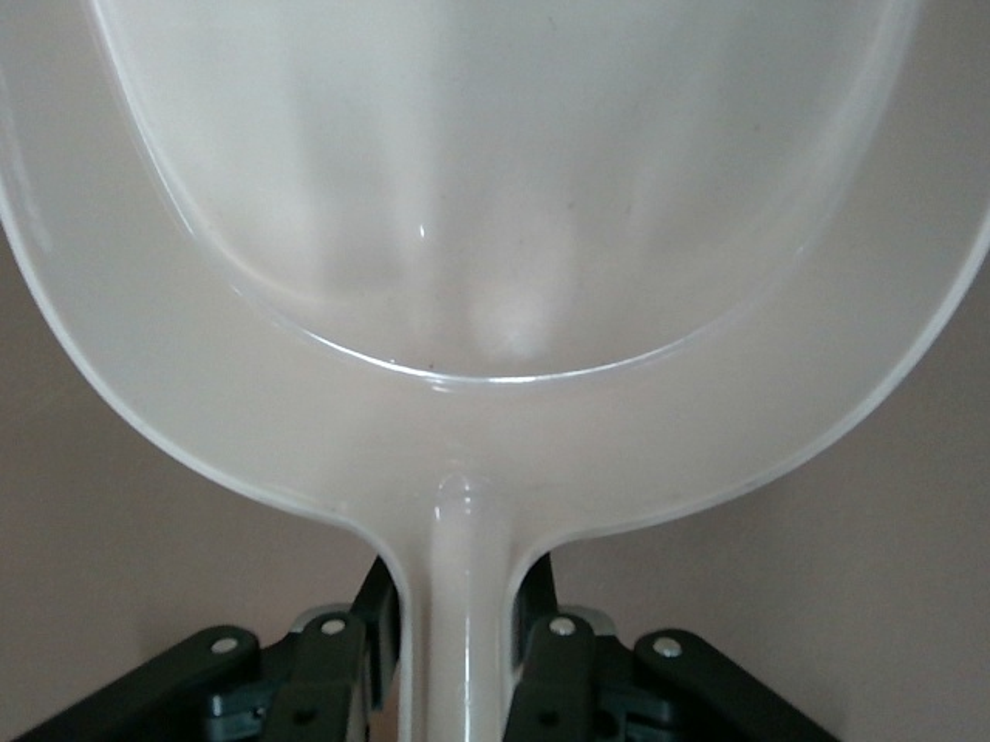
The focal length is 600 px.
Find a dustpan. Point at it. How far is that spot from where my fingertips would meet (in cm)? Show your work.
Where the fingertips would meet: at (462, 604), depth: about 16.4 cm
Dustpan: at (511, 201), depth: about 18.3 cm
Ahead = object depth - fingertip depth = 18.3 - 16.4 = 1.9 cm
Right of the fingertips: about 1.4 cm
Down from the fingertips: about -11.6 cm
Straight-line distance = sqrt(ahead^2 + right^2 + down^2) = sqrt(1.9^2 + 1.4^2 + (-11.6)^2) = 11.8 cm
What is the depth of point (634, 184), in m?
0.180
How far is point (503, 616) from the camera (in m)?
0.136
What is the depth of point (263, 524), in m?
0.260
